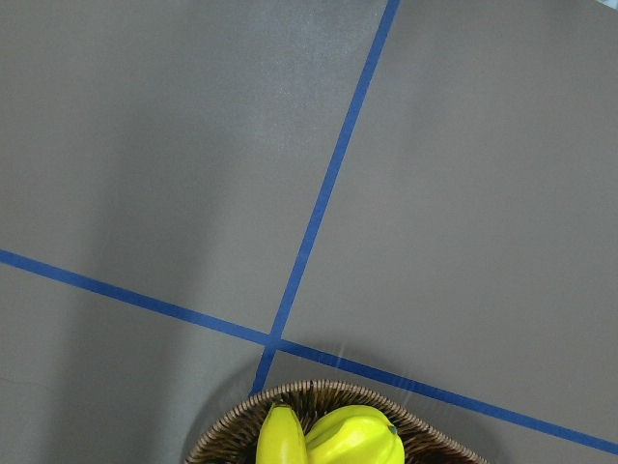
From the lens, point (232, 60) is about 0.379 metres away.
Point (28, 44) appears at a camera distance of 0.359 metres.
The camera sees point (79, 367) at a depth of 0.364 metres.
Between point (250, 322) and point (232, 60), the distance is 0.224 metres.
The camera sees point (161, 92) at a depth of 0.372 metres.
